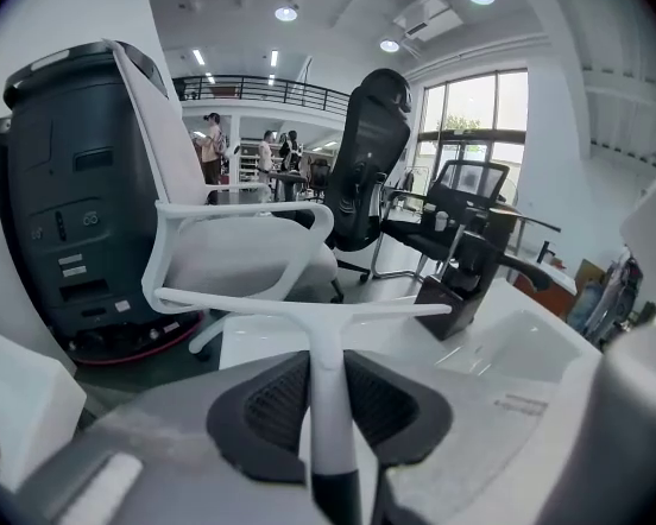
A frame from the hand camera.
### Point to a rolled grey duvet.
no rolled grey duvet in this image

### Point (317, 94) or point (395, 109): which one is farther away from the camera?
point (317, 94)

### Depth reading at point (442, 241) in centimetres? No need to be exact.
81 centimeters

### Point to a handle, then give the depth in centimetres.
(327, 394), 9 centimeters

